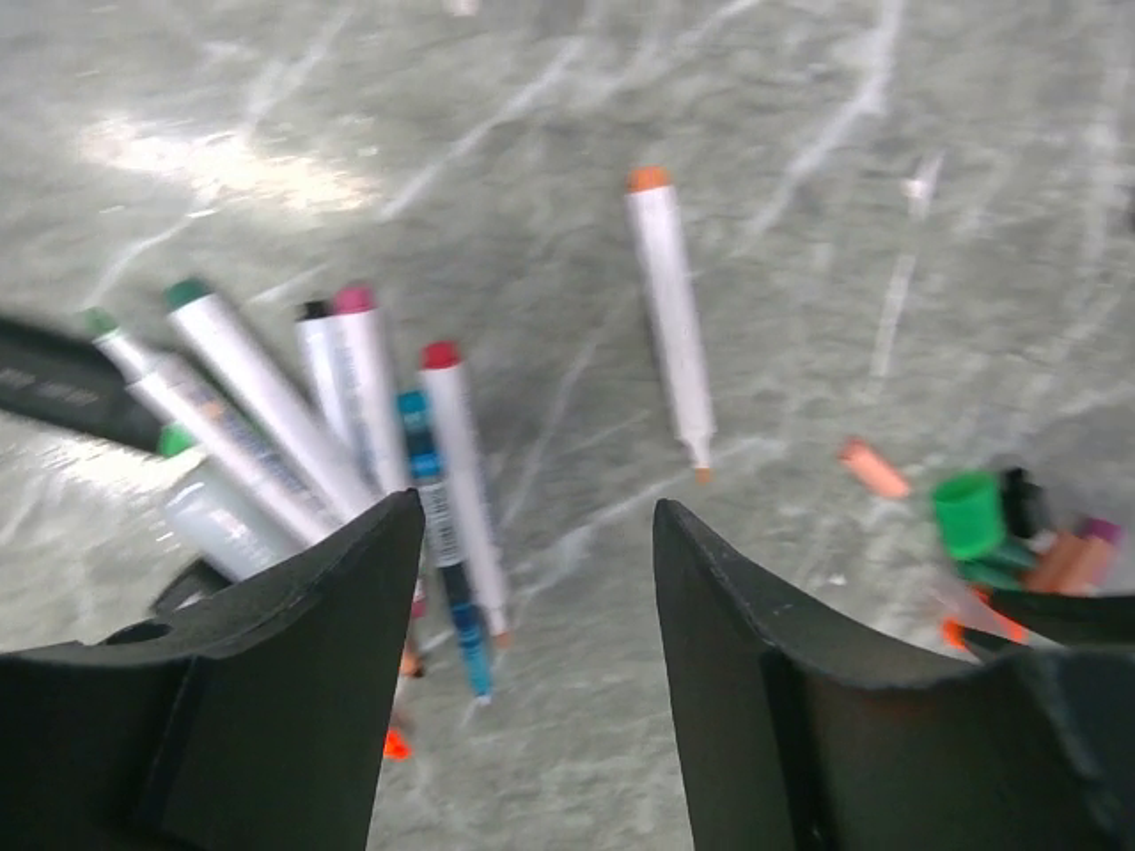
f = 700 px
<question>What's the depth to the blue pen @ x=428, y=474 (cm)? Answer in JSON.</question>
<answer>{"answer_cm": 22.7}</answer>
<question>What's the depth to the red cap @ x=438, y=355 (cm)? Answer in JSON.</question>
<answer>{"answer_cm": 21.9}</answer>
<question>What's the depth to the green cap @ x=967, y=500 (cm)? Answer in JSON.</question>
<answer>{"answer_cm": 28.6}</answer>
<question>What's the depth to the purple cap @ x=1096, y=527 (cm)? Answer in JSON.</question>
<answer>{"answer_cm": 32.3}</answer>
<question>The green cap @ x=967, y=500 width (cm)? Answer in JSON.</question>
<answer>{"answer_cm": 2.7}</answer>
